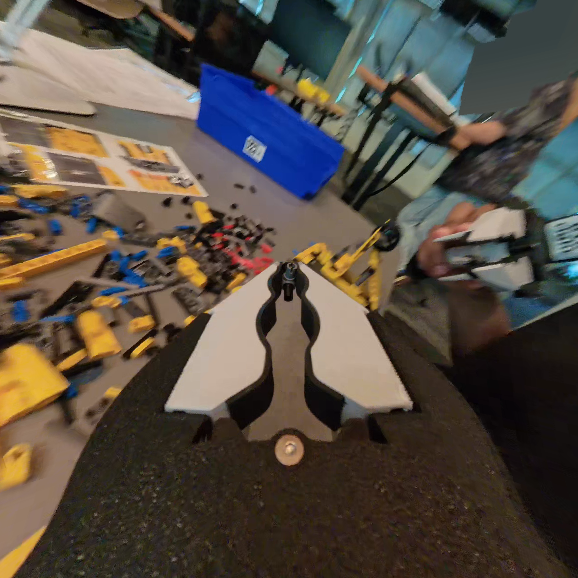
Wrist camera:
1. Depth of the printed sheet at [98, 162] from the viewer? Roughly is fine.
about 29 cm
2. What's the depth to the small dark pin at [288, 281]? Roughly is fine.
about 13 cm
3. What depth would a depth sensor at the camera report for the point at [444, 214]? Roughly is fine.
about 171 cm
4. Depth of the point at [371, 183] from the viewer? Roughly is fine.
about 252 cm
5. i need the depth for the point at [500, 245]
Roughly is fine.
about 24 cm
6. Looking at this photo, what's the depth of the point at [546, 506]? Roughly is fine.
about 17 cm
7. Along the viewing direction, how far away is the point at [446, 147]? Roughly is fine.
about 144 cm
